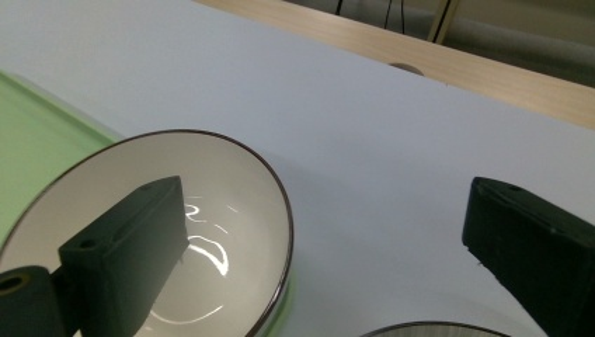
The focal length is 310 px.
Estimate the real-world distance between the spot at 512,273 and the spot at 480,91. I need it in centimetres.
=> 27.3 centimetres
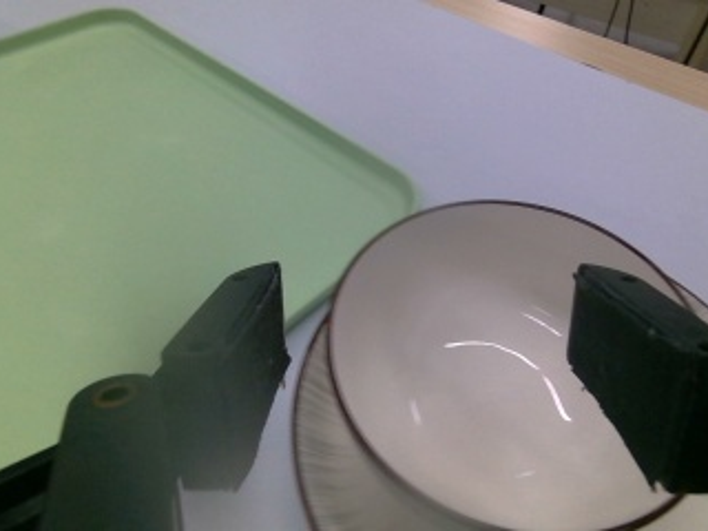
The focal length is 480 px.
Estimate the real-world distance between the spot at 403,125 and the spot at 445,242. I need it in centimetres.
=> 17.6 centimetres
